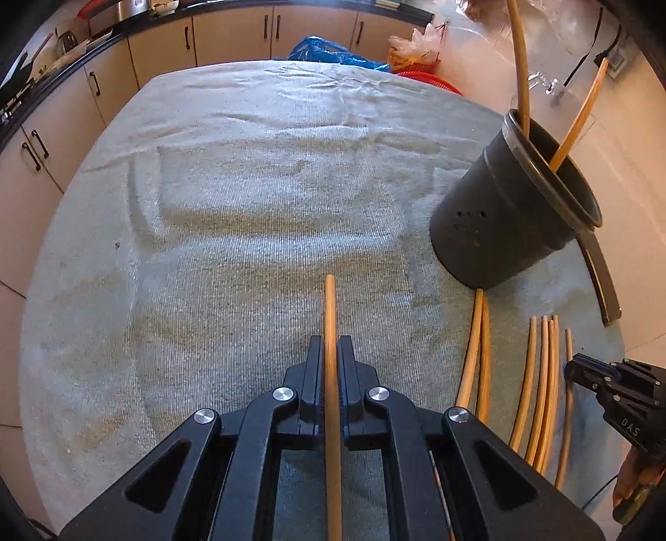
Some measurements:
Question: Is pixel <391, 383> nearer than 24 centimetres to the camera or not? Answer yes or no.
Answer: Yes

Question: Work out how far pixel <224, 231> is from the camera's viewpoint. Roughly is fine.
Answer: Roughly 15 centimetres

Question: Compute the depth of pixel <242, 246> in camera coordinates. Roughly is fine.
Answer: Roughly 14 centimetres

Question: Need the farther of pixel <341, 83> and pixel <493, 161> from the camera.
Answer: Pixel <341, 83>

